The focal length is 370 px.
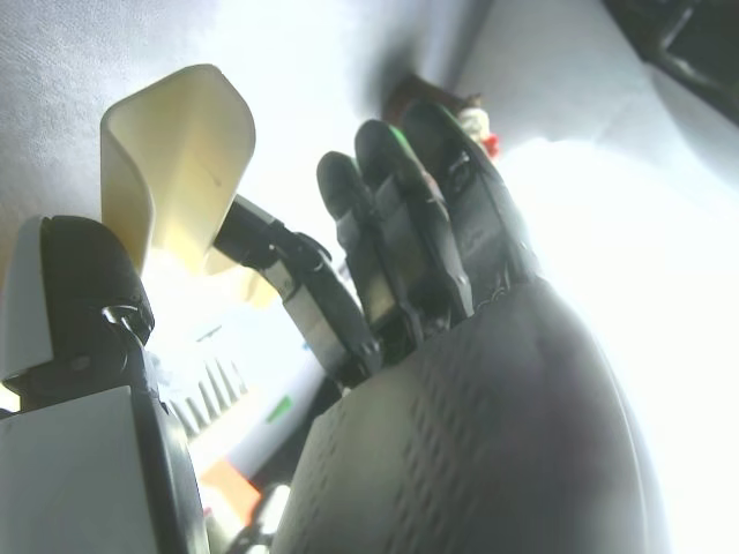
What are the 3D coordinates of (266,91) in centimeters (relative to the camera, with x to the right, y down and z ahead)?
(-5.8, -9.1, 17.4)

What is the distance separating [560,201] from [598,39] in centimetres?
12.5

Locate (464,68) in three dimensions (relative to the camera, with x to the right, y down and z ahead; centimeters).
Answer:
(6.3, -18.8, 32.1)

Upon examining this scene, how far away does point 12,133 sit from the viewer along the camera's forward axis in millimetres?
105

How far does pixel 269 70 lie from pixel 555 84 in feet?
0.719

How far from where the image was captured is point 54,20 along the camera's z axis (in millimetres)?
97

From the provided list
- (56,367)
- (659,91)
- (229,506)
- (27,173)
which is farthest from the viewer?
(229,506)

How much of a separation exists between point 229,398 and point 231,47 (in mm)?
238

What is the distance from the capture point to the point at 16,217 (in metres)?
0.119

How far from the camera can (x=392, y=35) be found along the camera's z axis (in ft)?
0.726

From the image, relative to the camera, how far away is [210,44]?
13.9 centimetres

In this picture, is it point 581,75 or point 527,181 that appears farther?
point 527,181

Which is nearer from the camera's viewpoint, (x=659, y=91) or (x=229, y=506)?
(x=659, y=91)

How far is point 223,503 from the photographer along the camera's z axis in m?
0.302

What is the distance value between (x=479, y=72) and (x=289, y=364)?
0.371 m

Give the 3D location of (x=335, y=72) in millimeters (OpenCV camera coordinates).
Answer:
(-30, -117, 203)

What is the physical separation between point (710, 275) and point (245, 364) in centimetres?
39.4

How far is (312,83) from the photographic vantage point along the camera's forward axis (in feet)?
0.639

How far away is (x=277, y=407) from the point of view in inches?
21.78

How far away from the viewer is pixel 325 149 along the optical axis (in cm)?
24.0

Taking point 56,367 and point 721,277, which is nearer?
point 56,367

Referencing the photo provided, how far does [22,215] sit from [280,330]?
25.2cm

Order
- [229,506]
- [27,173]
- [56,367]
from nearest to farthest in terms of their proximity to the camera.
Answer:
[56,367], [27,173], [229,506]
